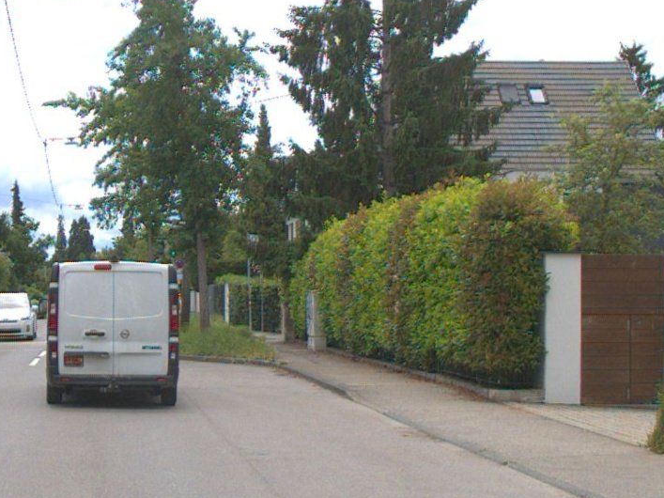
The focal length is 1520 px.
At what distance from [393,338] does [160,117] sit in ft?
39.5

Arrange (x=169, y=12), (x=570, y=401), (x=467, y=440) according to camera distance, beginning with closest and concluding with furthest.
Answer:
(x=467, y=440), (x=570, y=401), (x=169, y=12)

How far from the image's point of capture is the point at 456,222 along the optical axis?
24.2 meters

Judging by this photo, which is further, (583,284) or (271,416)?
(583,284)

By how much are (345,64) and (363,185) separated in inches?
132

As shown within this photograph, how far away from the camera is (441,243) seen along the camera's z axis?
24929 millimetres

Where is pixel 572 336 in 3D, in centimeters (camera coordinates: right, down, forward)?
(345, 122, 2244)

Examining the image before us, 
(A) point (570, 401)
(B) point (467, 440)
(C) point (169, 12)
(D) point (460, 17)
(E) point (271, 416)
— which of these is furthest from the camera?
(D) point (460, 17)

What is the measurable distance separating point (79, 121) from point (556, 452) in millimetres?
32394

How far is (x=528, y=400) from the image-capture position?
22363 millimetres

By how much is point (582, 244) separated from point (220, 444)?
12078mm

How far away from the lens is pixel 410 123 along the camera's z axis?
41558 mm

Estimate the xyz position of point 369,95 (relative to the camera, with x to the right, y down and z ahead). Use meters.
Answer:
(1.09, -4.32, 45.56)

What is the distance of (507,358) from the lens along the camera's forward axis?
2228 cm

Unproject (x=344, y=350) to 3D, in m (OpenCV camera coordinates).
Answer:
(0.27, 2.29, 35.83)

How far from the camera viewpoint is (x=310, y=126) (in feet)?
152

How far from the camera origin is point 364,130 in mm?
41784

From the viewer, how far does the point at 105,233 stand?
6329cm

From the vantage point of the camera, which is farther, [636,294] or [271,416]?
[636,294]

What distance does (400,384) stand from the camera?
83.0 feet

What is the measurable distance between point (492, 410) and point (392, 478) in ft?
25.6

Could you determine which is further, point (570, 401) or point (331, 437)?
point (570, 401)

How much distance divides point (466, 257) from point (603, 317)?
2.14m
